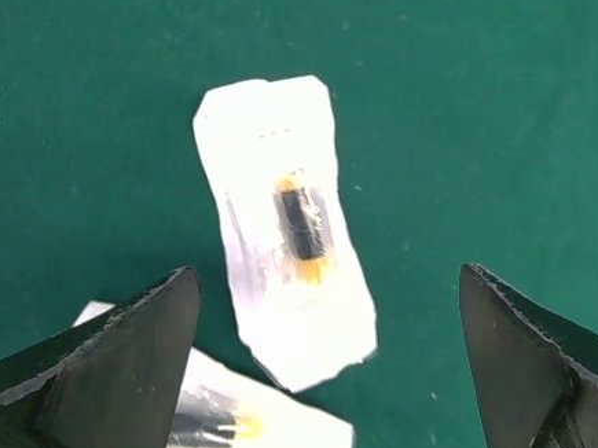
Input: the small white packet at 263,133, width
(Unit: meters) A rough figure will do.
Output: 0.05 meters
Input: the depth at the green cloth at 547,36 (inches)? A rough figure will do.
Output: 10 inches
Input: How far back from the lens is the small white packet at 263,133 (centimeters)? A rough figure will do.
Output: 20 centimeters
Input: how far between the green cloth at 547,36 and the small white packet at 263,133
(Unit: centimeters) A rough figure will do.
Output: 14 centimeters
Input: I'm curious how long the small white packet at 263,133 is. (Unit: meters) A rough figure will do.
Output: 0.12 meters
